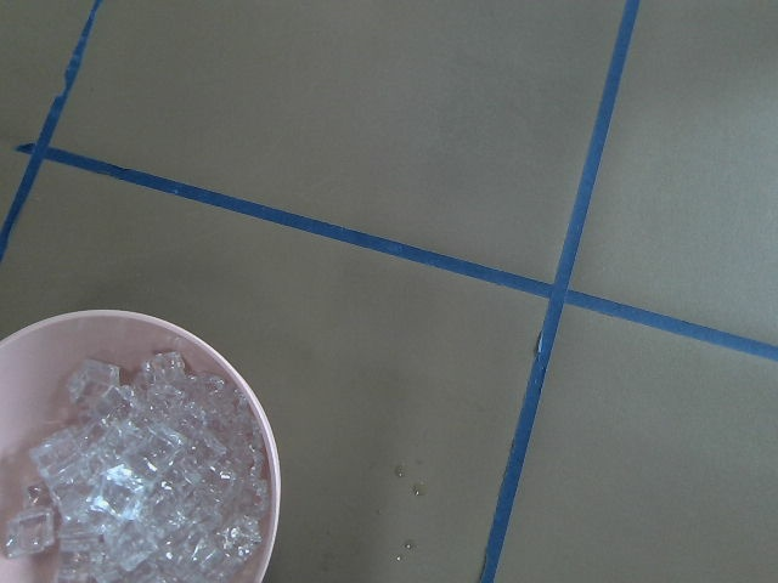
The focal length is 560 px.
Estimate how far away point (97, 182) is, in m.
0.422
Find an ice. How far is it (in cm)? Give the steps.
Location: (30, 528)
Opposite edges: (28, 508), (30, 553)
Size in the image = √((30 - 28)² + (553 - 508)²) = 45 px
Real size ≈ 2.6 cm
Distance = focal length × real size / size in the image = 560 × 2.6 / 45 = 32.4 cm
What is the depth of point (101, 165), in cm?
42.5
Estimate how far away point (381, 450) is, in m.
0.386
